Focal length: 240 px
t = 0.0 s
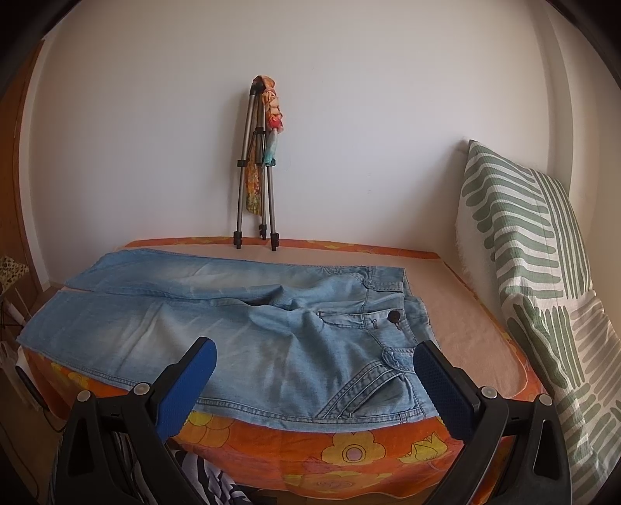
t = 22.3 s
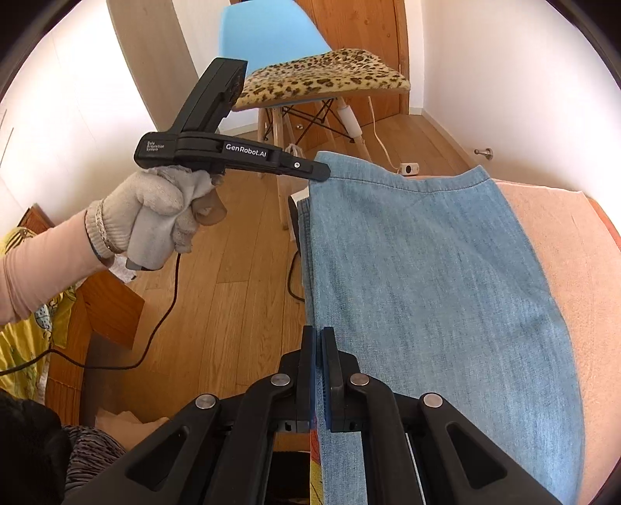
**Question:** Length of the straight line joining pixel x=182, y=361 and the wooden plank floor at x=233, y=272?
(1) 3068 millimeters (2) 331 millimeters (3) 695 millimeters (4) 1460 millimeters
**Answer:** 2

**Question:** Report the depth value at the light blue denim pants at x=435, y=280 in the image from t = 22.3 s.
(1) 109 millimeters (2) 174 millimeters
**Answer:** 2

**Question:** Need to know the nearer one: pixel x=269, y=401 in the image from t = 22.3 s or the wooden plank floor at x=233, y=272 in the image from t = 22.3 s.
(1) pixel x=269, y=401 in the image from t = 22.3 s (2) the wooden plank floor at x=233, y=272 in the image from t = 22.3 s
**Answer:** 1

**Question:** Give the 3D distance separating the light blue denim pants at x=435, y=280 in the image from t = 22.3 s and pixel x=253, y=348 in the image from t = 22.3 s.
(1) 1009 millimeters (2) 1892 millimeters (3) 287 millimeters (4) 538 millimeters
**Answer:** 4

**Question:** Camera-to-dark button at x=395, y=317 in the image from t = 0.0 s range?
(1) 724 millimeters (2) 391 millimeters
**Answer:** 2

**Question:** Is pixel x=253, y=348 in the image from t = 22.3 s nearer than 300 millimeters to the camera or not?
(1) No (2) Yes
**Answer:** 1

